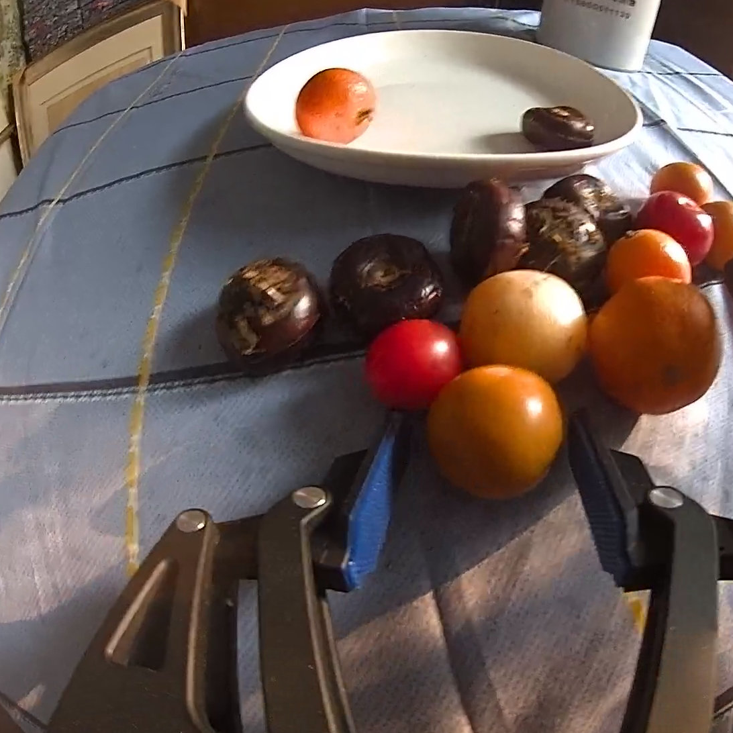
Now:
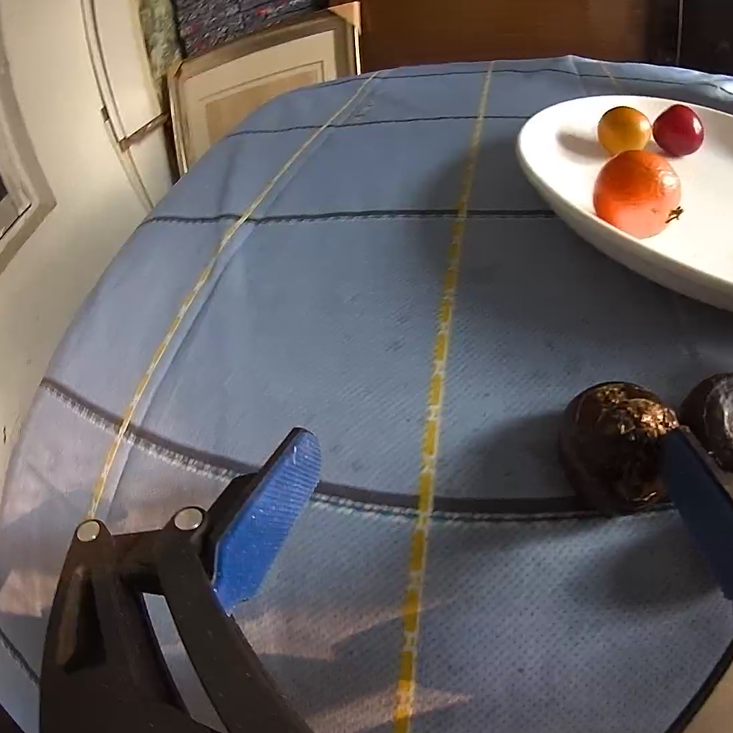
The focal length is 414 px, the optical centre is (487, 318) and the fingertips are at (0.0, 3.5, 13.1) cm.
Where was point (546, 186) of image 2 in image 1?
[254, 117]
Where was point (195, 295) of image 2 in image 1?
[18, 271]
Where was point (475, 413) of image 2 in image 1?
[184, 305]
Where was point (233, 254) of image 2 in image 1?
[45, 231]
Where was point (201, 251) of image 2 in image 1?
[24, 236]
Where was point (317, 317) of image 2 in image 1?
[93, 262]
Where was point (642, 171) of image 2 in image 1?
[326, 83]
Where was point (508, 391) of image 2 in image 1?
[210, 284]
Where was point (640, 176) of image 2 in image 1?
[324, 88]
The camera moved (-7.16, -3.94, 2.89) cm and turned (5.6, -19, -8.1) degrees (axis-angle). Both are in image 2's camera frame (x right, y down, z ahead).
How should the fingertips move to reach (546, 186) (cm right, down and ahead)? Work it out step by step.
In image 1: (254, 117)
Lens distortion: too large to triangulate
Depth by eye ≈ 18.0 cm
Right of the camera ≈ 2.7 cm
Down from the camera ≈ -6.0 cm
Offset = (right, down, depth) - fingertips = (2.7, -6.0, 18.0) - (0.0, 3.5, 13.1) = (2.7, -9.5, 4.9) cm
Between the fingers? no
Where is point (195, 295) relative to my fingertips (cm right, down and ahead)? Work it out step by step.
In image 1: (18, 271)
Lens distortion: too large to triangulate
Depth by eye ≈ 19.9 cm
Right of the camera ≈ -17.2 cm
Down from the camera ≈ -1.4 cm
Offset = (right, down, depth) - fingertips = (-17.2, -1.4, 19.9) - (0.0, 3.5, 13.1) = (-17.2, -4.9, 6.8) cm
Between the fingers? no
